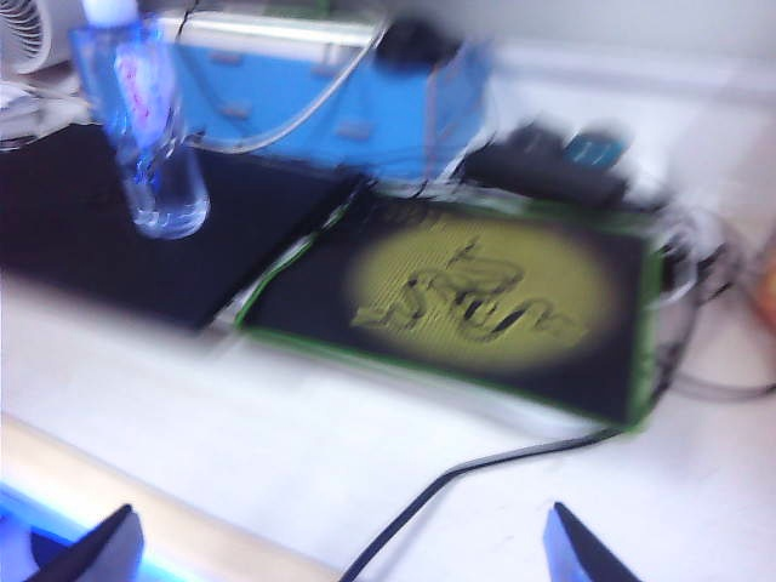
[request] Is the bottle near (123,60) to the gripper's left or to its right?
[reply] left
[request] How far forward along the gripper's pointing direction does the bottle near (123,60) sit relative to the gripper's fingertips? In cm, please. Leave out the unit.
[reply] 33.2
